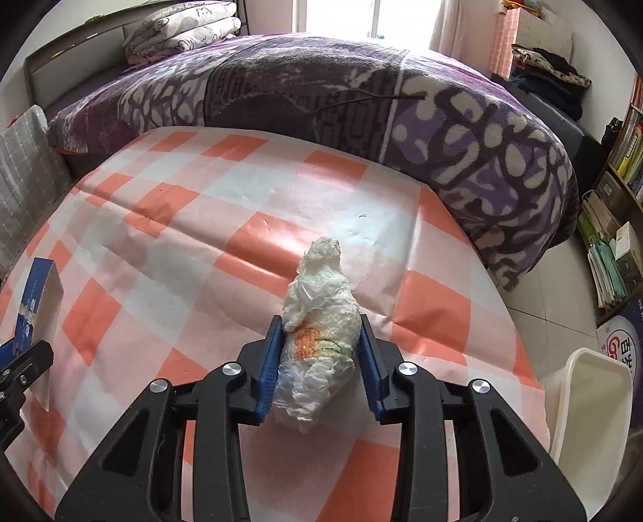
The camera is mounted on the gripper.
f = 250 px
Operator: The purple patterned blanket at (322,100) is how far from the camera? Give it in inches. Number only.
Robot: 9.5
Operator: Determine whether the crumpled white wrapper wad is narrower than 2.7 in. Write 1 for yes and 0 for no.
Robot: 1
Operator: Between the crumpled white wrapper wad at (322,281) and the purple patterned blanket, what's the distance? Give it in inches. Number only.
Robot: 9.3
